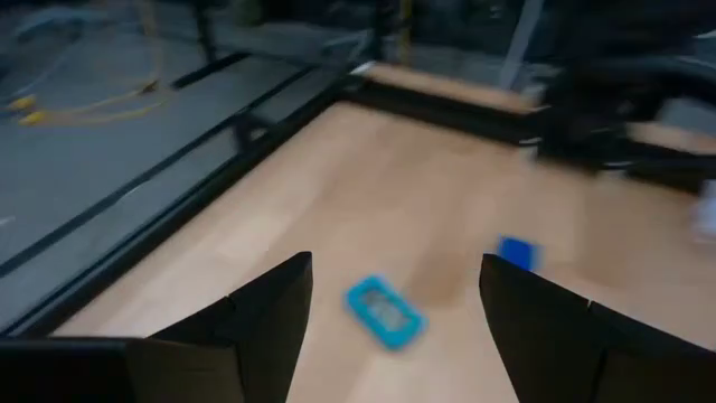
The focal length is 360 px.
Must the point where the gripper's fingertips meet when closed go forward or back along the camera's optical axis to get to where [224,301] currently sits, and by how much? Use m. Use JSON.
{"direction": "back", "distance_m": 0.037}

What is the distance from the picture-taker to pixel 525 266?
337 mm

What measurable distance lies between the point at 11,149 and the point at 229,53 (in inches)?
63.99

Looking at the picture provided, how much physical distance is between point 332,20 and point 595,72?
126.09 inches

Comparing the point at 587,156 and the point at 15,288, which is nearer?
the point at 587,156

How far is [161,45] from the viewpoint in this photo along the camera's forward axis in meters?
3.09

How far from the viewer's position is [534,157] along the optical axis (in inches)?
19.66

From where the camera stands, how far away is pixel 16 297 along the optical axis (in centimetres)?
127.8

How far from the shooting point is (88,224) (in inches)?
61.14

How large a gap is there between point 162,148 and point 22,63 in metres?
1.79

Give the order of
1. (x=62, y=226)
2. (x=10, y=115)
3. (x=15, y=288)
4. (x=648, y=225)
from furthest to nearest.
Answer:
1. (x=10, y=115)
2. (x=62, y=226)
3. (x=15, y=288)
4. (x=648, y=225)

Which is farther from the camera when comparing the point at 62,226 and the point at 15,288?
the point at 62,226

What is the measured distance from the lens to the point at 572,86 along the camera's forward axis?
468mm

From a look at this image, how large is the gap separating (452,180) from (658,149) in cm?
28.9

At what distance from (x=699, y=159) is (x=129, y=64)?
3.39m

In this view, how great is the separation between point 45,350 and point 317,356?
27.2 centimetres

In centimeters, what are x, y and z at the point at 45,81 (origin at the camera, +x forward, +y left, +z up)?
(252.4, 222.5, 87.4)

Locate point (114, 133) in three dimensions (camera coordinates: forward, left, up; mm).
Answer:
(2077, 1428, 414)

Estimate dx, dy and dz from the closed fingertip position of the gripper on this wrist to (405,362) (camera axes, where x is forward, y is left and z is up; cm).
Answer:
(17.6, -2.5, -10.5)

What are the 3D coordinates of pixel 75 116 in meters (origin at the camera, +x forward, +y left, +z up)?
(2.198, 1.754, 0.542)

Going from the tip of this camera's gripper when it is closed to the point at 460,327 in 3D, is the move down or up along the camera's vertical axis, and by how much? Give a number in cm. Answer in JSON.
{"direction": "down", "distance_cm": 8.5}

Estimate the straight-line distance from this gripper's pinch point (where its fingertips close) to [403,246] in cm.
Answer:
26.8

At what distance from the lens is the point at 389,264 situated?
1.169ft

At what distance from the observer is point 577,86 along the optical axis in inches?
18.14

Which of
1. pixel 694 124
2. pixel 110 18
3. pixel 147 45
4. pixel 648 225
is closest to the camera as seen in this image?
pixel 648 225

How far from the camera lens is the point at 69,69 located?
2.68 meters

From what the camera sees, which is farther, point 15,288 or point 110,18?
point 110,18
